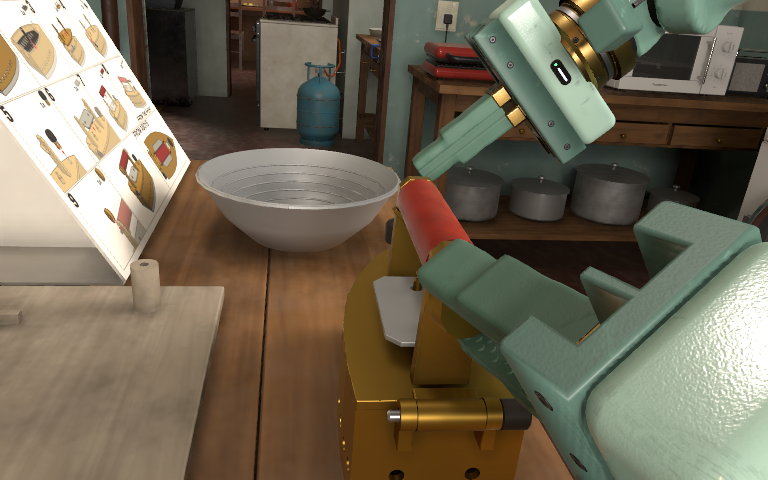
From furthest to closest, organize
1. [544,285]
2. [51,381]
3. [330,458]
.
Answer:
[51,381]
[330,458]
[544,285]

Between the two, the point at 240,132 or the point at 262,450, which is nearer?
the point at 262,450

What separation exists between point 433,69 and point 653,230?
2.163 m

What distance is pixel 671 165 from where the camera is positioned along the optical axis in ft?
9.919

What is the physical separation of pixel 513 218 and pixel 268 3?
21.949ft

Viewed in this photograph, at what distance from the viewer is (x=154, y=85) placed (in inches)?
203.05

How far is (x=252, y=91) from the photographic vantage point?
6.312m

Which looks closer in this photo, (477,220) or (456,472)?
(456,472)

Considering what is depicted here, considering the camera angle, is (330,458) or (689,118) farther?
(689,118)

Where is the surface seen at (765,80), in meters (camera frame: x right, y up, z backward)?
(1.552, 0.649, -2.422)

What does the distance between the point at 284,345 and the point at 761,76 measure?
2.614 m

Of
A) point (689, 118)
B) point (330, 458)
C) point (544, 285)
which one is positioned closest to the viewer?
point (544, 285)

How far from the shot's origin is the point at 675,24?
39.3cm

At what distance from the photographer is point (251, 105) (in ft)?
18.316

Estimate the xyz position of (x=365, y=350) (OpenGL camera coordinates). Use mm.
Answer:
(-11, -65, -349)

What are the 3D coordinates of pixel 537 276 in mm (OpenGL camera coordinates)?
(43, -10, -165)

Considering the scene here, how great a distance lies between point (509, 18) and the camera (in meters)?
0.391

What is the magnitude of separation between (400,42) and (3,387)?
241.4 cm

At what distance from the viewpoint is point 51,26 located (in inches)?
26.82

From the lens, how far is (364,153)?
4248mm

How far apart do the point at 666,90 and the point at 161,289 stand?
2.277 m

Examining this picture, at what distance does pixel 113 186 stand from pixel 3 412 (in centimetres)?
31.2

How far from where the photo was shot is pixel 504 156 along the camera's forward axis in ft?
9.411
